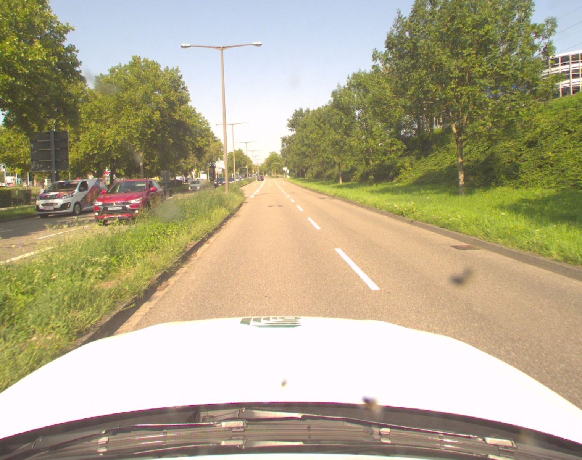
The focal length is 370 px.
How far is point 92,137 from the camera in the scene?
34369 millimetres

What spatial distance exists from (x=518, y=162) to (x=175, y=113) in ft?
105

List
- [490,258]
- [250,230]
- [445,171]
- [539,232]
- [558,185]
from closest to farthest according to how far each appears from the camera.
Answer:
[490,258] → [539,232] → [250,230] → [558,185] → [445,171]

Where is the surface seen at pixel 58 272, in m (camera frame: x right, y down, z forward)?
(-2.87, 0.51, 4.47)

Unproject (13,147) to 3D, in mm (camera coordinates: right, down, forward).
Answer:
(-28686, -8321, 35459)

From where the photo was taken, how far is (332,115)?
31054mm

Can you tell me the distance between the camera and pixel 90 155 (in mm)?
40059

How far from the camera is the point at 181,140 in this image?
42.8 m

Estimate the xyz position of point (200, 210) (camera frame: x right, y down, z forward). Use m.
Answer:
(-2.80, -0.59, 11.15)

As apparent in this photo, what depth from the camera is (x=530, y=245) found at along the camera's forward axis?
710 cm

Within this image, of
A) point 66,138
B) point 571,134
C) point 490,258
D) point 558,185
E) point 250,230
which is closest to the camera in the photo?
point 490,258

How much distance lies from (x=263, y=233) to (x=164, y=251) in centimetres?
391

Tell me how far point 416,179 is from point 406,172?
17.7 feet

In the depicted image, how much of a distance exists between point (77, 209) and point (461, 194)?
61.3 feet

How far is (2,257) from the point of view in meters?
4.10

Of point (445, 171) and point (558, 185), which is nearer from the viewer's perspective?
point (558, 185)

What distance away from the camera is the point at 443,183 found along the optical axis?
79.0 ft

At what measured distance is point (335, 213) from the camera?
15.3m

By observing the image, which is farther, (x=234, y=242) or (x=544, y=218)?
(x=544, y=218)

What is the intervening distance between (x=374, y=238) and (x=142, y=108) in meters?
33.8

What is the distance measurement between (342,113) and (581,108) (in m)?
15.0

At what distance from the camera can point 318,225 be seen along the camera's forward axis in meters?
11.6

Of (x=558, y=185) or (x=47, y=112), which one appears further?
(x=47, y=112)
